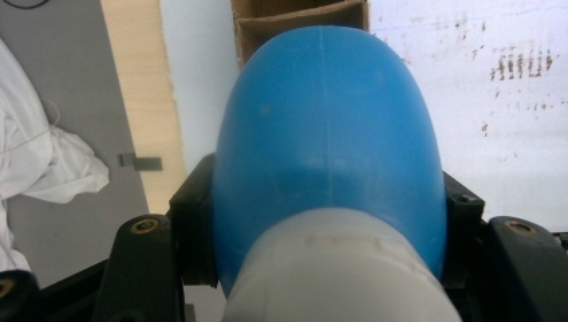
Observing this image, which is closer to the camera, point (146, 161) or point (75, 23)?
point (146, 161)

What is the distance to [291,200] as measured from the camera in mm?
67

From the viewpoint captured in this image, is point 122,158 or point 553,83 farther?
point 122,158

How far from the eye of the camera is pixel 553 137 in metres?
0.38

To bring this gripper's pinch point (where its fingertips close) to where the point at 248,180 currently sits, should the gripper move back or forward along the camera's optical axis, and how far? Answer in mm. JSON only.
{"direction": "back", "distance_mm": 42}

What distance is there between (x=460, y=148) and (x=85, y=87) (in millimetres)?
1201

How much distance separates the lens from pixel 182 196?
77 millimetres

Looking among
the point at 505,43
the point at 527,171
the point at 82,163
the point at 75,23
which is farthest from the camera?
the point at 82,163

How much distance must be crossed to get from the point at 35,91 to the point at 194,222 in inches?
53.69

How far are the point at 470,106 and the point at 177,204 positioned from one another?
41.6cm

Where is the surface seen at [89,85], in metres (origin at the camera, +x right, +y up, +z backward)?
(-0.712, 0.278, -1.053)

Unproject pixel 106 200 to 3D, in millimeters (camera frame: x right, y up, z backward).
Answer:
(-714, -157, -1161)

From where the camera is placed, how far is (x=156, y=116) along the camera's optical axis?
0.42m

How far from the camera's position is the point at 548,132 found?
382 mm

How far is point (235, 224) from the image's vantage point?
7.2 centimetres

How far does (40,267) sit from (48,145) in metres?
0.59

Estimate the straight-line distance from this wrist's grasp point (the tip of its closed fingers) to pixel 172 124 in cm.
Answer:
35.9

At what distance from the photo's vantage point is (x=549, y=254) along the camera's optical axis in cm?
6.2

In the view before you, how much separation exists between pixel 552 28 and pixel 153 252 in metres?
0.49

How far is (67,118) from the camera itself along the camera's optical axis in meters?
1.09

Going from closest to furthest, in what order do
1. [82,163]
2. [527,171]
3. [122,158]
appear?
[527,171] < [122,158] < [82,163]

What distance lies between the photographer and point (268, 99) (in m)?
0.07

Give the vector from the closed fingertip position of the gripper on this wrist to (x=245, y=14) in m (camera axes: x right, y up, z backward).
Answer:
(-0.041, 0.128, -0.124)

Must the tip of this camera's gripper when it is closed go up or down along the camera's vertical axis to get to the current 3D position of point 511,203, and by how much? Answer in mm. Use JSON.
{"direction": "down", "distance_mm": 52}

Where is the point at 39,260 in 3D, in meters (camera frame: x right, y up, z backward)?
(-1.069, -0.434, -1.260)

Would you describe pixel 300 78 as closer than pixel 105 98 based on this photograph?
Yes
